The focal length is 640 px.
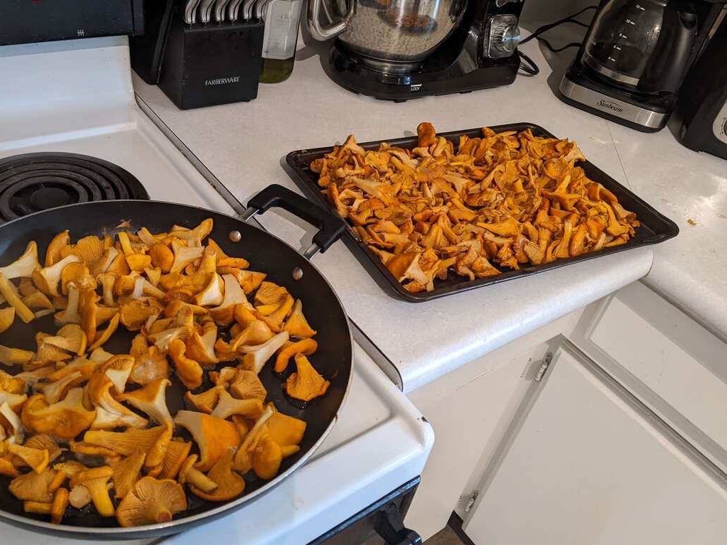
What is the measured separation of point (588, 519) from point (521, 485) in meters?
0.13

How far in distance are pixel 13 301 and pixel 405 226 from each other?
16.1 inches

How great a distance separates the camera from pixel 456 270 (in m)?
0.71

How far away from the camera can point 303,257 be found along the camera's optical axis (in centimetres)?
63

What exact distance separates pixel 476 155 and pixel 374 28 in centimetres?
26

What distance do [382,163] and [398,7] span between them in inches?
10.8

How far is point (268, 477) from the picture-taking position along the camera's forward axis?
462 mm

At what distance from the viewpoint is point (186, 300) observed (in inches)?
23.0

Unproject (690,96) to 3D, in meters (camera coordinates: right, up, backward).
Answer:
(0.56, 0.30, -1.09)

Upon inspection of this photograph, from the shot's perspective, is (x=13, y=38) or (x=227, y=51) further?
(x=227, y=51)

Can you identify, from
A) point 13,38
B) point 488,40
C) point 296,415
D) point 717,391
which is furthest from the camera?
point 488,40

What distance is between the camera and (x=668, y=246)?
2.78 feet

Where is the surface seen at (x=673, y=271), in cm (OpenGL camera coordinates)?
(39, 0, -81)

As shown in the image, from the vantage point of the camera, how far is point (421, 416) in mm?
560

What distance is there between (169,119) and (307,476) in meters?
0.56

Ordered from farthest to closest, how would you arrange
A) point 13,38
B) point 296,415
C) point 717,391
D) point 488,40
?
point 488,40
point 717,391
point 13,38
point 296,415

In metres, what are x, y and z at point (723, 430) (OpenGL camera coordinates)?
(0.45, -0.20, -0.81)

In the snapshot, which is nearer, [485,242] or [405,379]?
[405,379]

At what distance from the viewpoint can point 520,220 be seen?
0.80 meters

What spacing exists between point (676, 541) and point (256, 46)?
0.90 metres

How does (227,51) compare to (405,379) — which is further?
(227,51)

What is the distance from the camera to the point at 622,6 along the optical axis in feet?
3.39

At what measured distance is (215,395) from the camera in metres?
0.51
